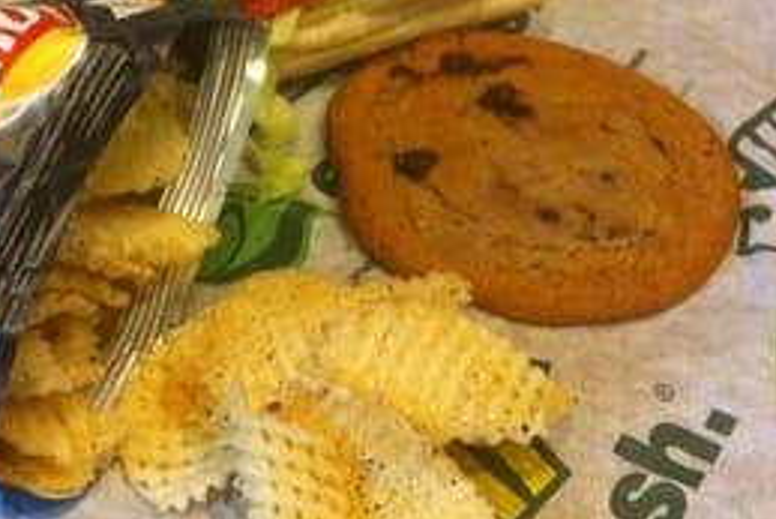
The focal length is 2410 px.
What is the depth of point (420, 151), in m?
0.496
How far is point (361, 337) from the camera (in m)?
0.433
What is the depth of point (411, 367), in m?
0.427
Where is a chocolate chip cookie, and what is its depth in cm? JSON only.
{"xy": [531, 175], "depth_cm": 48.7}
